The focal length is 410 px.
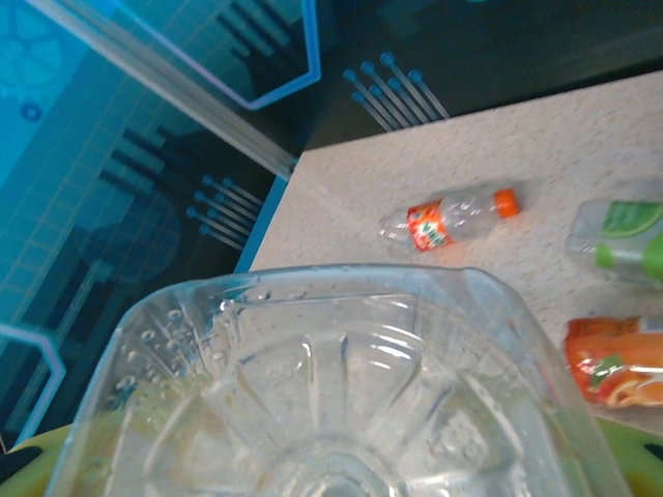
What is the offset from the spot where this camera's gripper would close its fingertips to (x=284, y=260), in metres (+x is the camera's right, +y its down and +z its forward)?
(-0.088, -0.021, 0.629)

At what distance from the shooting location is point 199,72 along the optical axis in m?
0.723

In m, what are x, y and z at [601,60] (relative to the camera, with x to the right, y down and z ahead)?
(0.276, -0.197, 0.412)

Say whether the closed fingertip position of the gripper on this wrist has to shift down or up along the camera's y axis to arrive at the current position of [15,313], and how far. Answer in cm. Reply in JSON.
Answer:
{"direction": "down", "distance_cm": 6.1}

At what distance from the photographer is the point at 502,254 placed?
0.424 meters

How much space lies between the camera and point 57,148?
2.164ft

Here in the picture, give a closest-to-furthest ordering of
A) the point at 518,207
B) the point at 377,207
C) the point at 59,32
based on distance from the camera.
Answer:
1. the point at 518,207
2. the point at 377,207
3. the point at 59,32

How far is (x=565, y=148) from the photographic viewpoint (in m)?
0.425

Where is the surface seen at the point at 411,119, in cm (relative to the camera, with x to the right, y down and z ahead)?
(12.0, -20.2, 61.5)

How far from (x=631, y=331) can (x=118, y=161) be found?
76.5 cm

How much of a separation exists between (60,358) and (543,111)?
80.6 centimetres

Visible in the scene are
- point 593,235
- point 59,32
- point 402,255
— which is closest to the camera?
point 593,235

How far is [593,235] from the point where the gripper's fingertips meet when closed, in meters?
0.301

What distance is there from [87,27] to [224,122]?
264 mm

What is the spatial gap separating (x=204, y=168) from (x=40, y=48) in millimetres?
312

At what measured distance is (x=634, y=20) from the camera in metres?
0.365

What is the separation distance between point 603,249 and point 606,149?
146 millimetres

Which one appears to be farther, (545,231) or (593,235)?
(545,231)

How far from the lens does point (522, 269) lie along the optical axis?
0.401 metres

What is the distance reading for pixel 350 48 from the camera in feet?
1.739

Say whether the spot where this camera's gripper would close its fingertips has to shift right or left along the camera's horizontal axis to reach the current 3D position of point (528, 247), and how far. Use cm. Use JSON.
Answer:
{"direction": "right", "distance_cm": 19.6}

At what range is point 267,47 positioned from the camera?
59.0 cm

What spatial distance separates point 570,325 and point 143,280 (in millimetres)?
695

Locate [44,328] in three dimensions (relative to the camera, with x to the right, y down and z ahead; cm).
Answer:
(-47.3, 12.5, 65.7)

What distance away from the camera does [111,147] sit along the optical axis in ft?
2.320

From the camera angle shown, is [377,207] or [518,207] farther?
[377,207]

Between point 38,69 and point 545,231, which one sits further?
point 38,69
